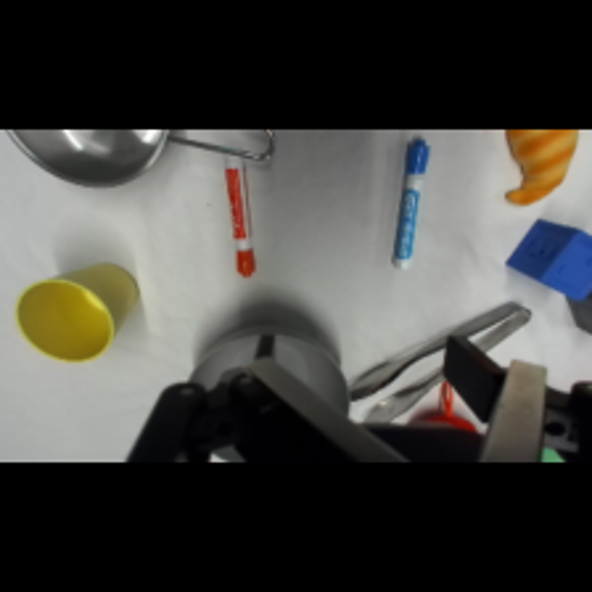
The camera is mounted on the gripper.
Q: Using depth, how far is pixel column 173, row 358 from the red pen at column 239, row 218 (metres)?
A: 0.191 m.
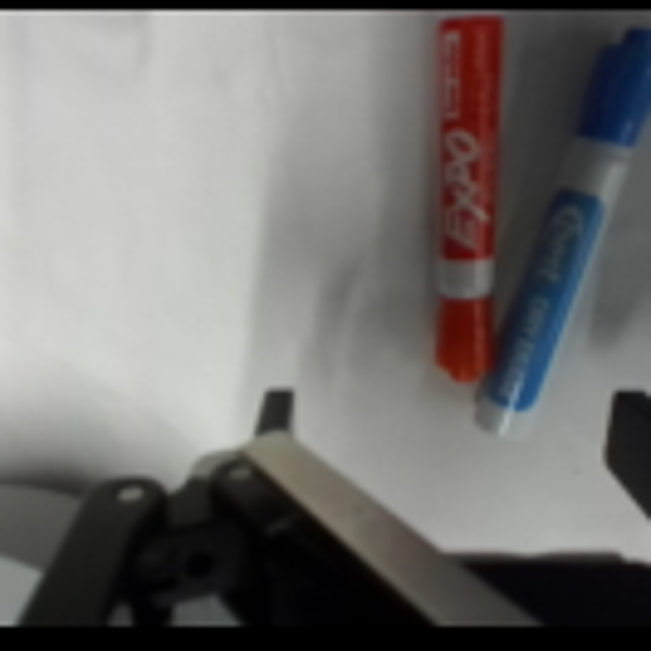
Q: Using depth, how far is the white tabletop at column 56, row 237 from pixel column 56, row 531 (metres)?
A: 0.098 m.
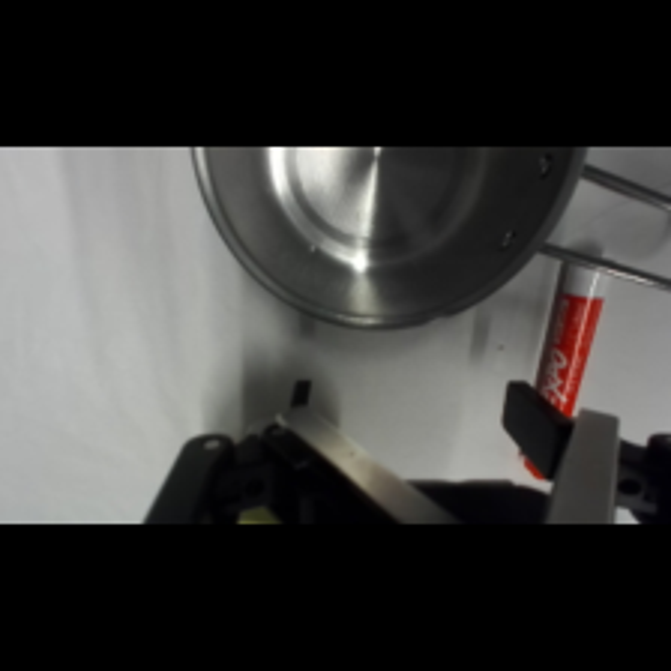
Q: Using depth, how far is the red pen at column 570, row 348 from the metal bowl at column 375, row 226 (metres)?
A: 0.111 m.
